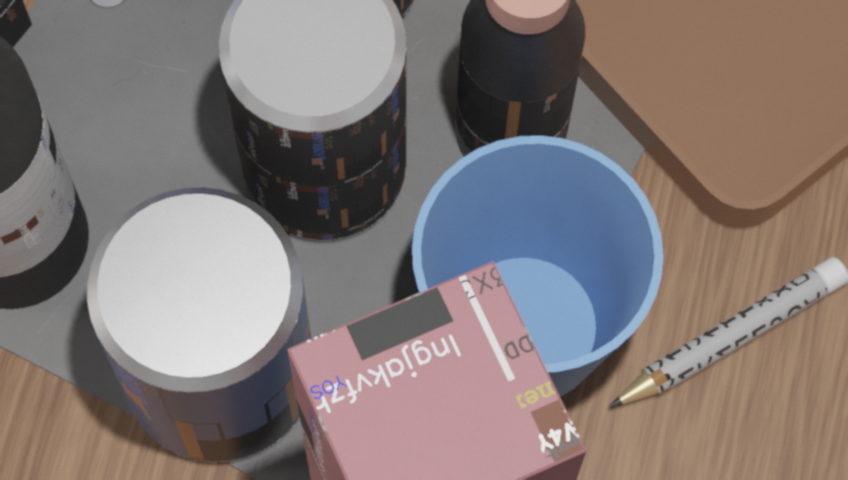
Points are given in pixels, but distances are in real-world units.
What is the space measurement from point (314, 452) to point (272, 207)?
150 millimetres

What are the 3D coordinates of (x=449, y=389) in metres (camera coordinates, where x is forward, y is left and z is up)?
(0.625, -0.007, -0.044)

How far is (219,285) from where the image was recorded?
2.392 feet

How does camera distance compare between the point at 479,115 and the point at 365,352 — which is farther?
the point at 479,115

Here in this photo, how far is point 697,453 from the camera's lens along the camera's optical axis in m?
0.826

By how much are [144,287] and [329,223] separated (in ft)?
0.387

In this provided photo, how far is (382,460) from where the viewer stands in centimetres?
61.8

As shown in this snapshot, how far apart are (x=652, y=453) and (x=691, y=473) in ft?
0.055

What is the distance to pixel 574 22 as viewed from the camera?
76.4cm

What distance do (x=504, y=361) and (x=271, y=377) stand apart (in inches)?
5.43

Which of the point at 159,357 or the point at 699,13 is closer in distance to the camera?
the point at 159,357

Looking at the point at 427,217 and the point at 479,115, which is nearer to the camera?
the point at 427,217

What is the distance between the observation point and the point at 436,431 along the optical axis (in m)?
0.621

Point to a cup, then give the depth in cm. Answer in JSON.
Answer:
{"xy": [548, 244], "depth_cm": 83.2}

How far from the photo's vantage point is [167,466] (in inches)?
32.38

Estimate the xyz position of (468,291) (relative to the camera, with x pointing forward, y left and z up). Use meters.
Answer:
(0.636, -0.013, -0.015)

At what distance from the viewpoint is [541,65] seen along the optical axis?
30.04 inches

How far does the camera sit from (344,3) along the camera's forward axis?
2.466 feet
